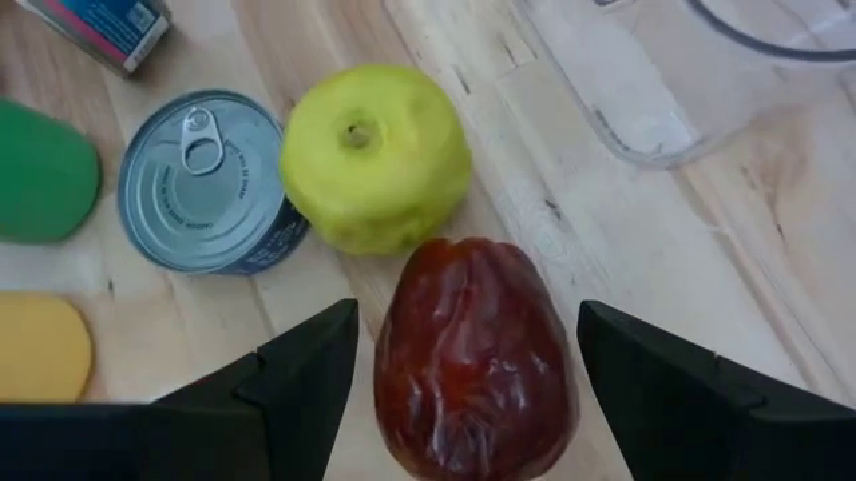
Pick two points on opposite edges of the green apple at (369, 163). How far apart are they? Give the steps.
Actual size ~ 6.9 cm
Edge pixels: (298, 211), (454, 107)
Size in the image = sqrt((454 - 298)**2 + (211 - 107)**2) = 187 px
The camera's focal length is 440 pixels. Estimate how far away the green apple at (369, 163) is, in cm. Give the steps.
Distance from the camera = focal length * actual size / size in the image = 440 * 6.9 / 187 = 16.2 cm
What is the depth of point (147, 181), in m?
0.203
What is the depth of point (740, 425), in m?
0.058
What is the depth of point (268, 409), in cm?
6.0
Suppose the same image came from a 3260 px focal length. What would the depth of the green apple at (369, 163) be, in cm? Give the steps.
Distance from the camera = focal length * actual size / size in the image = 3260 * 6.9 / 187 = 120.3 cm
